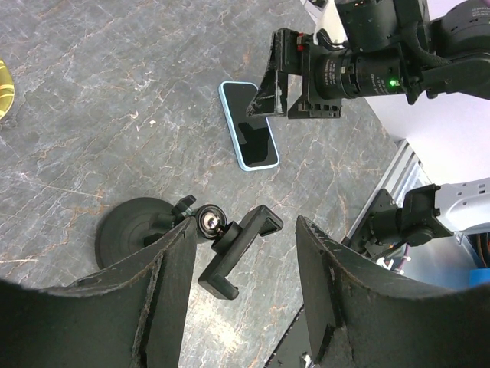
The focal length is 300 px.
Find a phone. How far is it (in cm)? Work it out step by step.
Position in the image: (256, 149)
Edges: (236, 82), (261, 169)
Span in pixels = sqrt((261 - 236)^2 + (169 - 82)^2) = 91 px
True span ≈ 15.2 cm
Distance from the camera = focal length * true span / span in pixels = 300 * 15.2 / 91 = 50.1 cm
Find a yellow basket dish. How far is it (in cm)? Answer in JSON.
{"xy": [8, 91], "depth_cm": 29.4}
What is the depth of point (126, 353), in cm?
6.8
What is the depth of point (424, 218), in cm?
47.7
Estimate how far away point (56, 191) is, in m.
0.325
